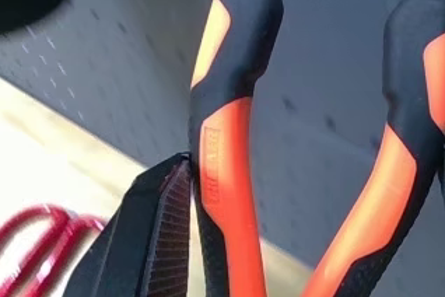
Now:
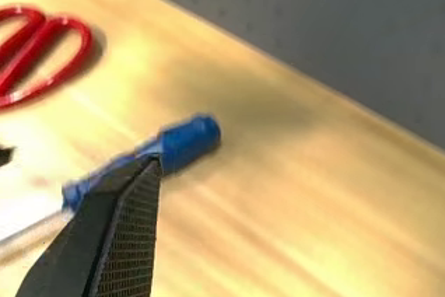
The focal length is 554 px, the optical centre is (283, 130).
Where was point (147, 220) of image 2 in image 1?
on the gripper
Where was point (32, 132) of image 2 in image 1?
out of view
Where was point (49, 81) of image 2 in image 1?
hidden
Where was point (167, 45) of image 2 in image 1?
hidden
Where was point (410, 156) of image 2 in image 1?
out of view
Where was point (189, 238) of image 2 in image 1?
out of view
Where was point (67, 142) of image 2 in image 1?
out of view
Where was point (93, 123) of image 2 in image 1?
out of view
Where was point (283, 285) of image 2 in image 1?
out of view
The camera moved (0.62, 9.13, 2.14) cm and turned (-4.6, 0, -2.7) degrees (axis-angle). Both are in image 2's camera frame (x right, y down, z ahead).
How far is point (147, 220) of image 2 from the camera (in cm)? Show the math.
Match in image 1: it moves with the camera, so can't triangulate
Estimated depth ≈ 11.9 cm
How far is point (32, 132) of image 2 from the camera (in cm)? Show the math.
Match in image 1: out of view, so can't triangulate
Estimated depth ≈ 29.7 cm
